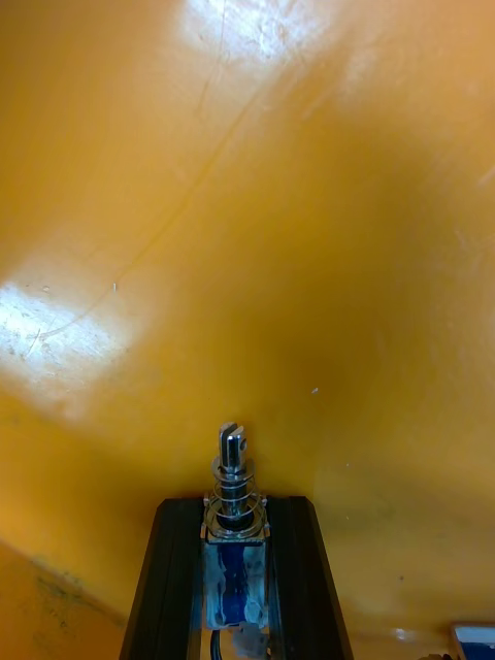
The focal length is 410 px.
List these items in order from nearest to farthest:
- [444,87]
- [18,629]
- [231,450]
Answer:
[444,87] → [231,450] → [18,629]

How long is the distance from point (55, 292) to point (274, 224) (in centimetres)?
4.6

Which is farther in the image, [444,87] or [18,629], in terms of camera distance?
[18,629]

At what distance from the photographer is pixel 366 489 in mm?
91

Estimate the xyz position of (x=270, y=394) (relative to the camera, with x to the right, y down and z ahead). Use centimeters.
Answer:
(0.7, 1.6, 8.5)

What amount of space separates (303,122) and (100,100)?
34 mm

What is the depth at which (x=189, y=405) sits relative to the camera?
8.8 cm

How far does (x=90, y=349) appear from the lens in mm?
86

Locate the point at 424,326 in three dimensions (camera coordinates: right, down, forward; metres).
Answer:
(0.035, 0.001, 0.075)

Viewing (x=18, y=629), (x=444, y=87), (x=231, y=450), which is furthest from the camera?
(x=18, y=629)

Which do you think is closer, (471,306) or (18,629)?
(471,306)

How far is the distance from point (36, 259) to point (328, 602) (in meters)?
0.08

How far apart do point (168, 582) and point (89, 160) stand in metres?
0.08

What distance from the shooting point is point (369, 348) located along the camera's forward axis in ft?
0.26

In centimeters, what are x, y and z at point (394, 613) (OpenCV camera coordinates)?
(4.2, 7.8, 10.6)

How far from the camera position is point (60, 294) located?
82mm

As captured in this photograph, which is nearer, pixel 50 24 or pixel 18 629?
pixel 50 24

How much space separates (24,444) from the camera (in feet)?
0.33

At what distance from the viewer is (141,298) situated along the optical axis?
80 millimetres

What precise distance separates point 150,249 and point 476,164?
0.186 ft

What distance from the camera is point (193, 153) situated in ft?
0.22

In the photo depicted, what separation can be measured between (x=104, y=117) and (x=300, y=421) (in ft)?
0.23

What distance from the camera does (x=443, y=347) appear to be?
0.249ft
